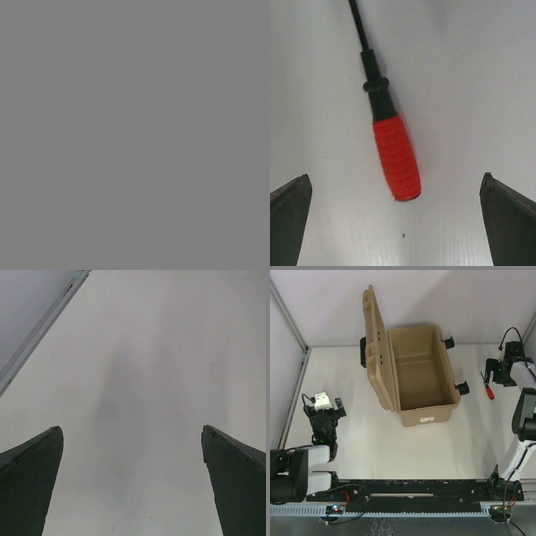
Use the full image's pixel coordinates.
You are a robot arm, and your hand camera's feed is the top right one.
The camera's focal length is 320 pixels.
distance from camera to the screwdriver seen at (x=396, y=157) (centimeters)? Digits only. 20.8
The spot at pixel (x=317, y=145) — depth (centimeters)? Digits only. 22.5
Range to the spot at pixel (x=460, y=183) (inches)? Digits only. 9.1
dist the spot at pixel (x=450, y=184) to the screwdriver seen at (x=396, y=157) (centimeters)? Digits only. 5.1
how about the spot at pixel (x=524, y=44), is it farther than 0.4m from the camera No.
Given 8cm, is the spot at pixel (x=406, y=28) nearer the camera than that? No.
